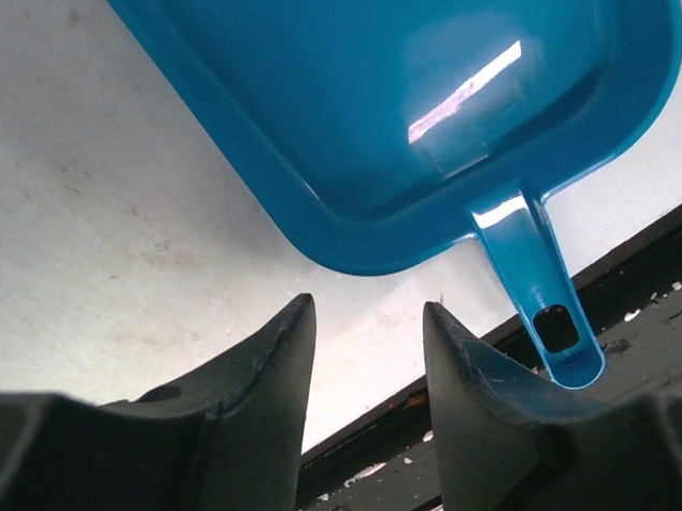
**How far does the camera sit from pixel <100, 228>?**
15.6 cm.

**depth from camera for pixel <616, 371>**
18.6 cm.

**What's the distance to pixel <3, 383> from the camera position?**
18.7 cm.

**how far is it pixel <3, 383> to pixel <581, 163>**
22.2 cm.

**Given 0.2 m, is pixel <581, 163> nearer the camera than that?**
Yes.

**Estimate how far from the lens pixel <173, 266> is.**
16.3 cm.

